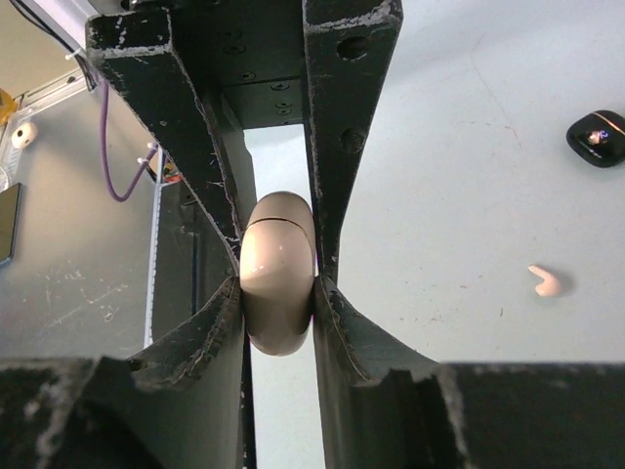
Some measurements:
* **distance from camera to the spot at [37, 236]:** 25.2 inches.
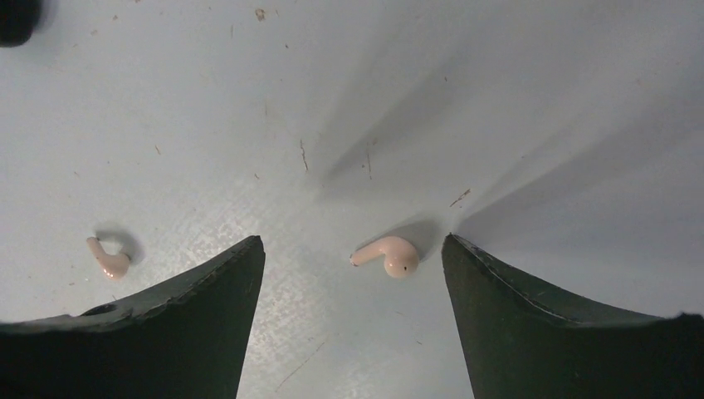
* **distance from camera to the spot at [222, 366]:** 4.0 inches.
